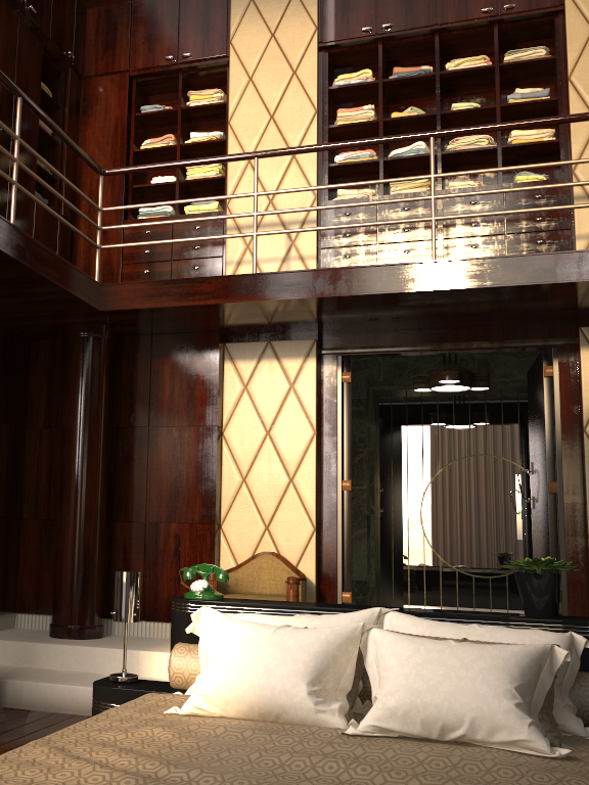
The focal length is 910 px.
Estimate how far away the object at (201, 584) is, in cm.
350.4
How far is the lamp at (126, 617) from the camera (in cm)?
332.2
